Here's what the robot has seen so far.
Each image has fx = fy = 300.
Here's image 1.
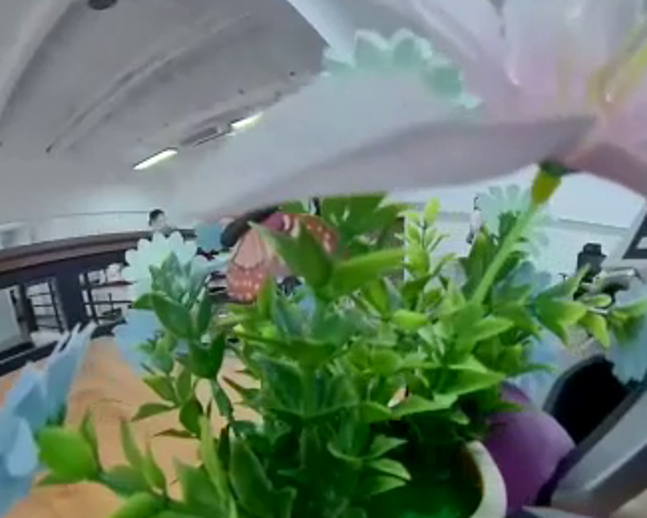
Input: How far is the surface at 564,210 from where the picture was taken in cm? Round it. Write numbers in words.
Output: three hundred eighty centimetres
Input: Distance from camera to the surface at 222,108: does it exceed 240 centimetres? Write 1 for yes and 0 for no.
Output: 1
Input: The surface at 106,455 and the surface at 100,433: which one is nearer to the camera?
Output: the surface at 106,455
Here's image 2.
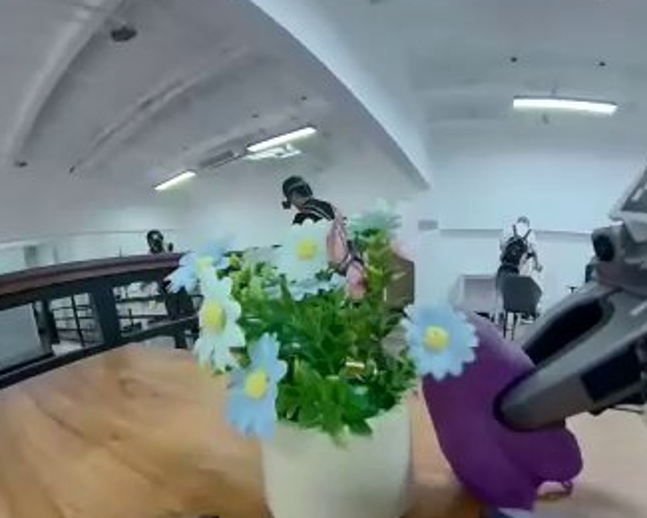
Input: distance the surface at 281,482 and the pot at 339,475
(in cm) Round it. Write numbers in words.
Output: four centimetres
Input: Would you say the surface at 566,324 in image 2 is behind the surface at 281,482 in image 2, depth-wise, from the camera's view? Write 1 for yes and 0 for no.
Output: 1
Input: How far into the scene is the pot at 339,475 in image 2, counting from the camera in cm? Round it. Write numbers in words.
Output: twelve centimetres
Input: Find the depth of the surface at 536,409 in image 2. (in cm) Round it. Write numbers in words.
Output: eleven centimetres
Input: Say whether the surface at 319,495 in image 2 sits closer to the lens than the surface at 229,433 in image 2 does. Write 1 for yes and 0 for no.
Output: 1
